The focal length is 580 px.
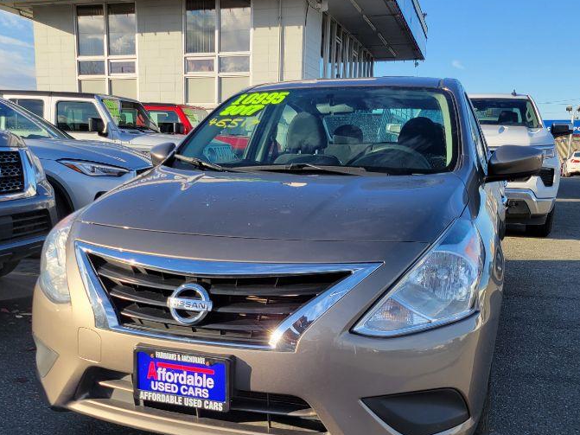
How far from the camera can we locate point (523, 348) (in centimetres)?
369

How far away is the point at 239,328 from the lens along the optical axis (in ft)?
5.82

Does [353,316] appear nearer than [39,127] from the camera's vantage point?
Yes

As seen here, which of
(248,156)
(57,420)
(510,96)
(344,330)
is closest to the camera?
(344,330)

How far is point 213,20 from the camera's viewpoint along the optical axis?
17.9m

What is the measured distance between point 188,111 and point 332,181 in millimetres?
10611

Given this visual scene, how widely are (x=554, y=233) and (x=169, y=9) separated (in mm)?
13633

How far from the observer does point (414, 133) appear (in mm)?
3121

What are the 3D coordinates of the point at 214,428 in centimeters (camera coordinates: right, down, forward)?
(-24, 67, 180)

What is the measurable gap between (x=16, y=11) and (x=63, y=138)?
51.1 feet

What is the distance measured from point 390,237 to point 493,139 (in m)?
6.08

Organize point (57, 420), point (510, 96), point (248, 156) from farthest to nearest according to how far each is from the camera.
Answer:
point (510, 96)
point (248, 156)
point (57, 420)

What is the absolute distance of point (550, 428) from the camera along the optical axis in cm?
265

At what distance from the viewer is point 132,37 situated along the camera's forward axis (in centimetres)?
1856

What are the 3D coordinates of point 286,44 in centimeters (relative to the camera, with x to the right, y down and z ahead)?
(-13, -499, 1735)

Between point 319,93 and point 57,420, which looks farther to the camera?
point 319,93

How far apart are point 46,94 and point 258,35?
374 inches

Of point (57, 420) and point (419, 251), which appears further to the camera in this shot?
point (57, 420)

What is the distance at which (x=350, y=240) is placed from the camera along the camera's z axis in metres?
1.88

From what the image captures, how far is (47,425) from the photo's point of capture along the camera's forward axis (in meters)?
2.45

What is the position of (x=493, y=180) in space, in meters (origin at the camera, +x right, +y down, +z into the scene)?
(1.04, -0.19, 3.10)

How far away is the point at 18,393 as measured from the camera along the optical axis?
2.75 meters

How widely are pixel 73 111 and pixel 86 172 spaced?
3904 millimetres
